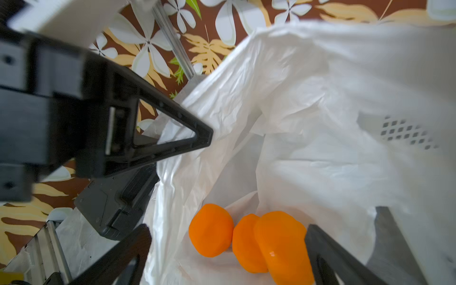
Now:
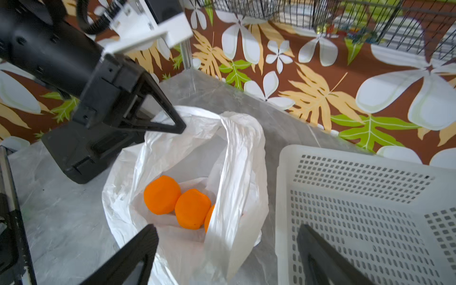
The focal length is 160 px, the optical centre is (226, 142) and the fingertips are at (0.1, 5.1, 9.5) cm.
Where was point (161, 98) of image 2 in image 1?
[158, 98]
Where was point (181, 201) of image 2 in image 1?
[236, 233]
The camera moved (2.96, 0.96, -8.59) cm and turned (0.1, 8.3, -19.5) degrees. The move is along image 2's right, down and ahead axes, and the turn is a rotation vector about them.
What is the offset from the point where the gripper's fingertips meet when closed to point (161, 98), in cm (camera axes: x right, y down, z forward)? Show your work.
Match in image 1: (158, 98)
Lens distortion: small, but non-square pixels can throw off triangulation
Estimated depth ≈ 18.6 cm
Right of the camera ≈ -7.6 cm
Down from the camera ≈ -4.7 cm
Offset = (right, down, depth) − fingertips = (-7.6, -4.7, 18.6) − (0.1, 5.1, 9.5) = (-7.7, -9.8, 9.1) cm
Between the fingers? no
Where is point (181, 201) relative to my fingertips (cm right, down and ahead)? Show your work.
Match in image 1: (236, 233)
Lens distortion: small
Corrected for the turn = (236, 233) rotated by (-0.1, -8.3, 19.5) degrees = (182, 229)
Shift in y = 229 − 201 = 28 px
Pixels from centre = 229 − 142 = 87 px
Depth = (focal length × move down − pixels from centre × move ahead) / shift = (160 × 0.96 − 87 × (-8.59)) / 28 = (153.6 − (-747.33)) / 28 = 900.93 / 28 = 32.2 cm
Right of the camera ≈ -9.2 cm
Down from the camera ≈ 11.1 cm
Offset = (right, down, depth) − fingertips = (-9.2, 11.1, 32.2) − (0.1, 5.1, 9.5) = (-9.3, 6.0, 22.7) cm
Between the fingers? no
